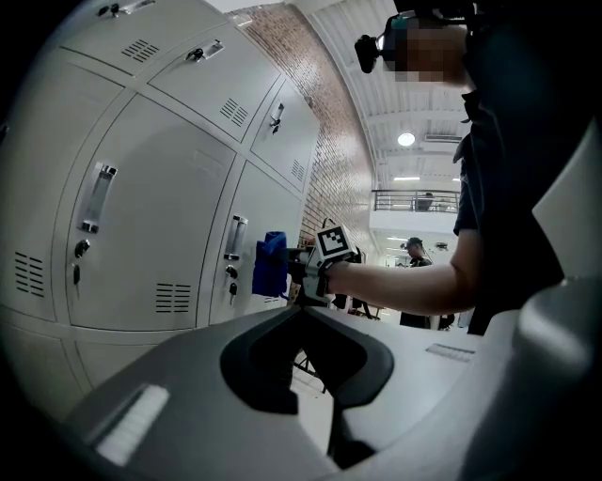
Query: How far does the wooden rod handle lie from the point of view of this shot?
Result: I don't see any wooden rod handle in this image.
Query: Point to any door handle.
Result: 235,237
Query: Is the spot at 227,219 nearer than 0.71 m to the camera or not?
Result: Yes
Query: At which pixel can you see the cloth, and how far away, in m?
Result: 269,265, 0.334 m
